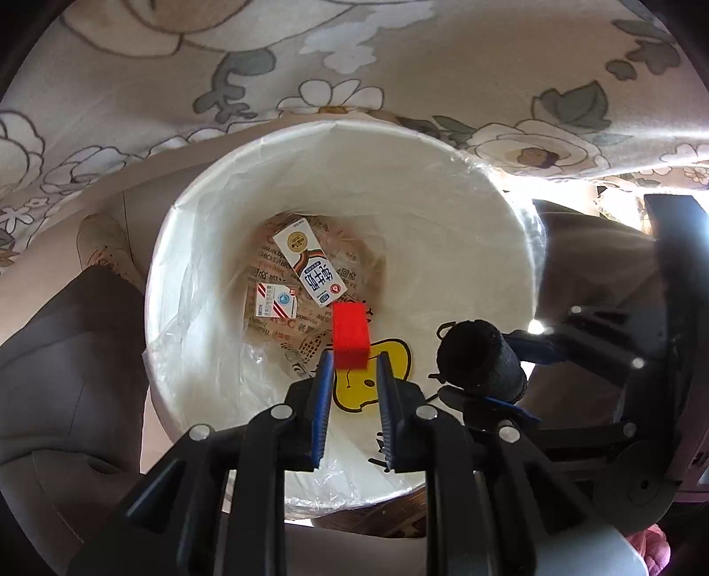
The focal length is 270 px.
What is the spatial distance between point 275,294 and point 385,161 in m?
0.25

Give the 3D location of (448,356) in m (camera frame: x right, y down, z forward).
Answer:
(0.042, 0.029, 0.119)

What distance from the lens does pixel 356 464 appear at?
0.629ft

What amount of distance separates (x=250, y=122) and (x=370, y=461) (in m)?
0.25

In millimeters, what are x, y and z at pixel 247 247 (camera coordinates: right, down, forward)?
(-139, -59, 319)

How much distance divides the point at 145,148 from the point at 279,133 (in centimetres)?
5.6

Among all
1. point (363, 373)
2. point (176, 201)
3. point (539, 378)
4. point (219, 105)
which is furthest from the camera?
point (363, 373)

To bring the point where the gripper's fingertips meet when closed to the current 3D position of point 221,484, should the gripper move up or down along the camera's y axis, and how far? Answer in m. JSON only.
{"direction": "down", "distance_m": 0.020}

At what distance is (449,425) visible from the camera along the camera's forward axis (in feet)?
0.23

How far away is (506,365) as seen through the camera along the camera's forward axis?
111mm

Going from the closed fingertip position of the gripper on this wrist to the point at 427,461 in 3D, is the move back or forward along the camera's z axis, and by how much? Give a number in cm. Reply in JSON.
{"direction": "back", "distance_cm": 6.6}

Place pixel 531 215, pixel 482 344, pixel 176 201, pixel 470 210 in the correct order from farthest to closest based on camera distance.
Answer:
1. pixel 470 210
2. pixel 531 215
3. pixel 482 344
4. pixel 176 201

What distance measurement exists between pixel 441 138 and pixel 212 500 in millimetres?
177

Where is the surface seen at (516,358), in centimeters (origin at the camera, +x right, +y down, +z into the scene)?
(8.3, 3.3, 12.2)

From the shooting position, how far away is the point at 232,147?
0.339 feet

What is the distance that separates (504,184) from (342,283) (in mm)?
271

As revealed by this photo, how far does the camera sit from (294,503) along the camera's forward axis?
0.435 ft

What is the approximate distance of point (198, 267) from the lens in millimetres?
130

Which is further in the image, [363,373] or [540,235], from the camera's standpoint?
[363,373]

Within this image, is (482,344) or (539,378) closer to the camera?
(482,344)

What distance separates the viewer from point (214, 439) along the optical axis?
65 millimetres

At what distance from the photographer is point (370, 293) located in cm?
38.0

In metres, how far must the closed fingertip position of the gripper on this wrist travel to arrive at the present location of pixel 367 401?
0.14

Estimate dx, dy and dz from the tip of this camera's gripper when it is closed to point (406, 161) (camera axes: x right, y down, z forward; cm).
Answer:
(2.8, -11.0, 0.8)

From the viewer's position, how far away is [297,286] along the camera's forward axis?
356 mm

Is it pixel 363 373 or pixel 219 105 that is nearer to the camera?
pixel 219 105

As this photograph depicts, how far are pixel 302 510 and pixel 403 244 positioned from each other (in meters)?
0.27
